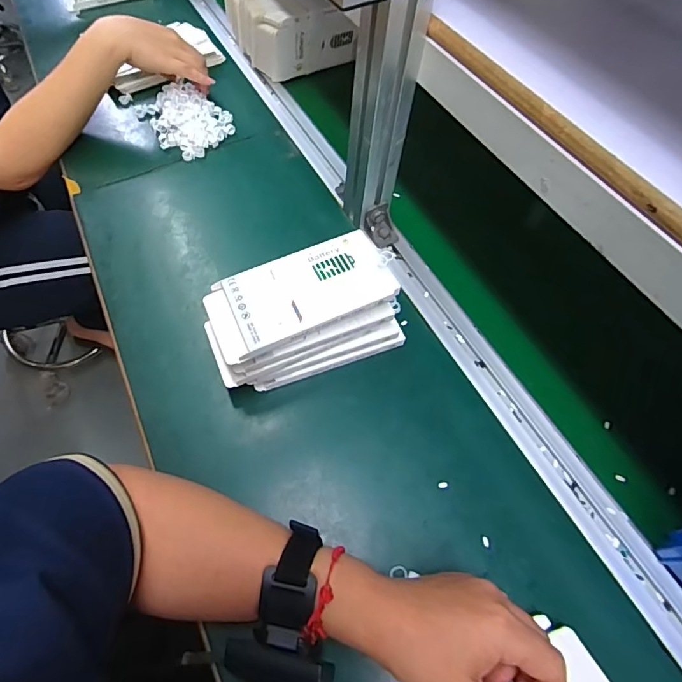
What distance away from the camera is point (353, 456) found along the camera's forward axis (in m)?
0.42

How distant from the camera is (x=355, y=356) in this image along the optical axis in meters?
0.45

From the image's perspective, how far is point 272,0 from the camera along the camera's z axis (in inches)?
22.95

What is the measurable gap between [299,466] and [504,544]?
0.574 ft

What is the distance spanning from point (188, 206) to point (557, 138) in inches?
15.68

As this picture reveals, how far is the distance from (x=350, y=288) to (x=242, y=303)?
0.308ft

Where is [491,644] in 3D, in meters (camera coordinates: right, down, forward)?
(0.084, 0.172, 0.290)

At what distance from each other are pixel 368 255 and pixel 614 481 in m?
0.29

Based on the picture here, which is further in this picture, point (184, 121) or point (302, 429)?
point (184, 121)

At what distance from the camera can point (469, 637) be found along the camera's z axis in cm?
29.0

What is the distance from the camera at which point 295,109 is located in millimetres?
629

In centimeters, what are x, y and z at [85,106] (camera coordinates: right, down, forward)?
(-33.4, -30.7, 52.7)

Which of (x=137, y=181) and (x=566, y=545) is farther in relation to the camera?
(x=137, y=181)

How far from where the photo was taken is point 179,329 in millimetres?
447

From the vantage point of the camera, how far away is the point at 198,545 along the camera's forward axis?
0.31 metres

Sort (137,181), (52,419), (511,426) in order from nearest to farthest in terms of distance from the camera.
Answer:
(511,426) → (137,181) → (52,419)

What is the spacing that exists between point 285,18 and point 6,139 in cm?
39.6

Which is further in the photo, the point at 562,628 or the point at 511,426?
the point at 511,426

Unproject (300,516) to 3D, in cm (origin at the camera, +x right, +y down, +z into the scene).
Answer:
(-3.8, 14.4, 39.3)

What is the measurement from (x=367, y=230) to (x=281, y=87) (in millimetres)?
305

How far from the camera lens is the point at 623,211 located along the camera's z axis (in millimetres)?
287

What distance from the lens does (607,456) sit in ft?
1.43

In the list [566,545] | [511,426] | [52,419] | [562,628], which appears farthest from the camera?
[52,419]
